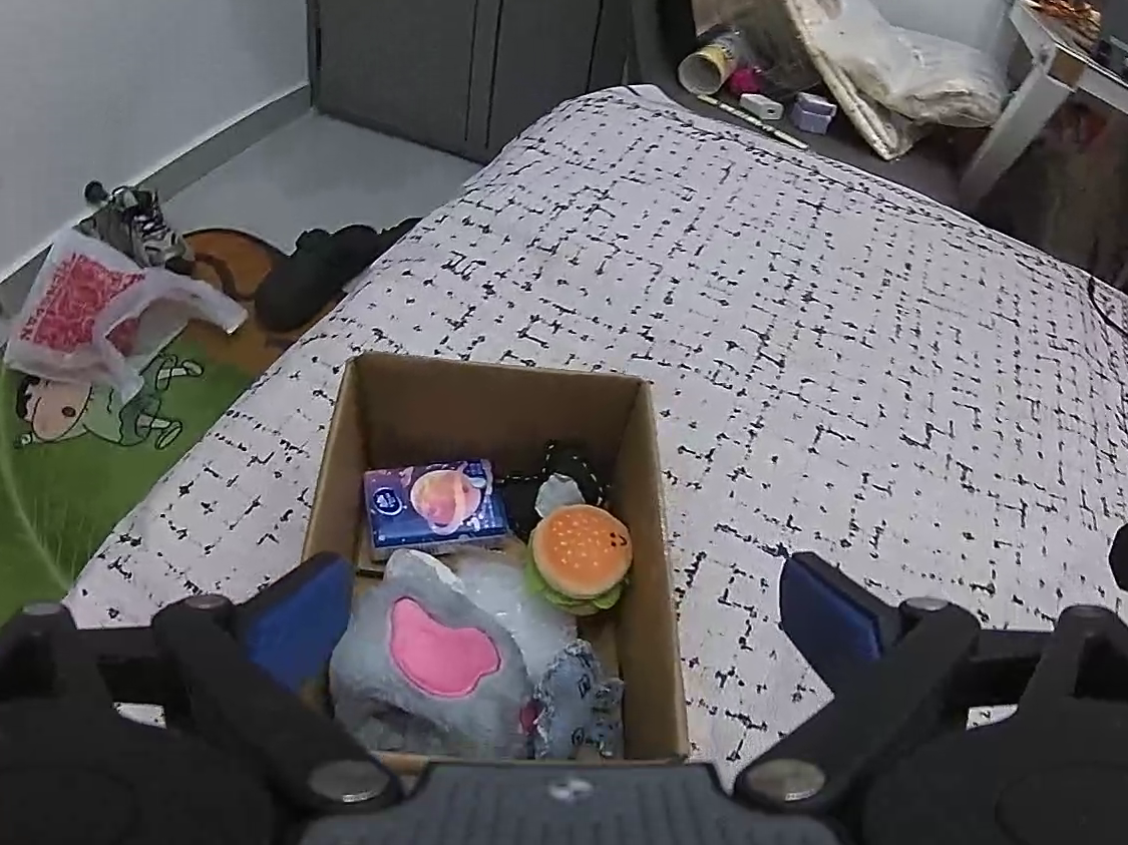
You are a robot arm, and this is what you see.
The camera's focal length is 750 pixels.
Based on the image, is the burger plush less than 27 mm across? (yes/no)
No
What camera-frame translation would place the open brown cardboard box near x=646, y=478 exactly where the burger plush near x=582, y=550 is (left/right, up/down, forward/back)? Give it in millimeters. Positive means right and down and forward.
-31, 34, -5
